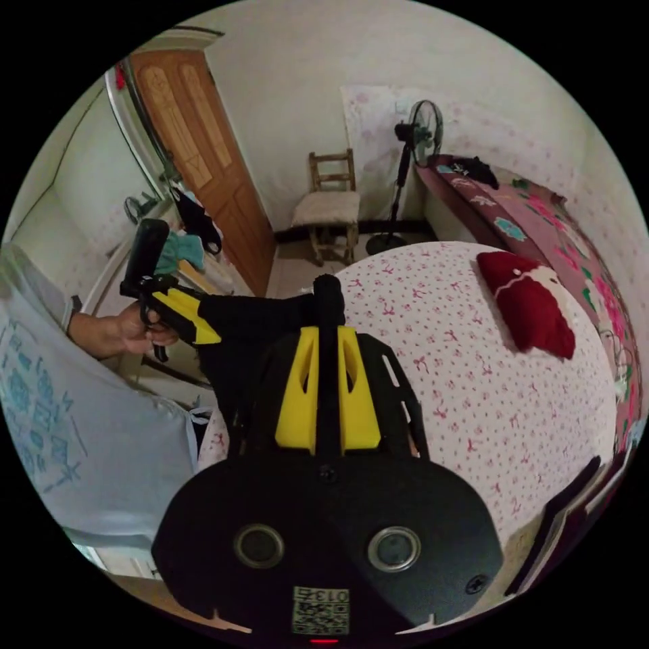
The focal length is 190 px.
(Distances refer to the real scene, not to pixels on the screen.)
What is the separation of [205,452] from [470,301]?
712 millimetres

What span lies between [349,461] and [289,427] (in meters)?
0.03

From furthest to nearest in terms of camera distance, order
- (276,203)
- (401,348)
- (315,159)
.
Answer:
(276,203)
(315,159)
(401,348)

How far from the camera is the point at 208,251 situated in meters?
0.67

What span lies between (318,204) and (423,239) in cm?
111.8

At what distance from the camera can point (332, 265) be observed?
1.69 meters

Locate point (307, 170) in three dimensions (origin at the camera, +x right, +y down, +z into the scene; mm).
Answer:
(-147, -1334, 1261)

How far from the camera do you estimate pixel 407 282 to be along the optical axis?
435 mm

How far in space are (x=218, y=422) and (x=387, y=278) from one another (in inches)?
20.46

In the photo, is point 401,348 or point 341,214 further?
point 341,214

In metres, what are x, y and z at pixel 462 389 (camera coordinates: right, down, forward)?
(0.267, 0.119, 0.299)

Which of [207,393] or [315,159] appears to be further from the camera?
[315,159]

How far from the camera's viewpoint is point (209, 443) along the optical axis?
0.32 m

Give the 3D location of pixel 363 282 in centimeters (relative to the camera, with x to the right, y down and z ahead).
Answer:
(9.4, -11.5, 45.4)

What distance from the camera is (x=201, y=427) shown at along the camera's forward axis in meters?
0.40

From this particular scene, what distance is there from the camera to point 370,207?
1520 mm

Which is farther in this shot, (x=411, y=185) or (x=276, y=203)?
(x=276, y=203)

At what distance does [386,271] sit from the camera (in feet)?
1.51

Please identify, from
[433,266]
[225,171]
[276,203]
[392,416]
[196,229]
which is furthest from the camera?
[276,203]

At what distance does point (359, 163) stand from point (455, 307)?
1.51m

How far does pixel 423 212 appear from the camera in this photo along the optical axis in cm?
148.5

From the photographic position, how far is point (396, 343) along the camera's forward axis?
367 millimetres

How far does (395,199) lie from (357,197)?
0.967 ft
